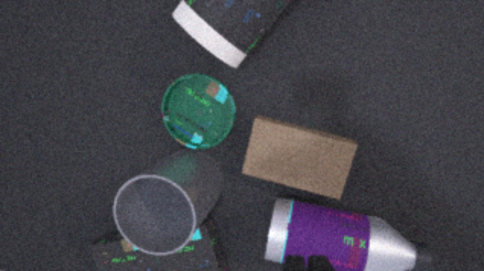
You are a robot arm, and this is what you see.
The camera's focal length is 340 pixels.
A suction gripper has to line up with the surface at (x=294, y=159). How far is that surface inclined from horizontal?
0 degrees
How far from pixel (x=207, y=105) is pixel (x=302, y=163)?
11.3 centimetres
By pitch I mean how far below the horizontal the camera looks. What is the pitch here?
75 degrees
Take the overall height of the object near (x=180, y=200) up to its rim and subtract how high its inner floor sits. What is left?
9.2 centimetres
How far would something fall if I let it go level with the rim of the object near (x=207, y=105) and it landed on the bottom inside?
1.1 centimetres
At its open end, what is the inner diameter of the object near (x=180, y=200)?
6.7 centimetres
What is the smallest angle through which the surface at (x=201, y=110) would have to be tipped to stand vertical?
90 degrees
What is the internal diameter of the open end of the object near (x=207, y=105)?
7.0 centimetres
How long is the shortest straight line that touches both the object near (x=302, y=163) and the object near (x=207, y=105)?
2.1 centimetres
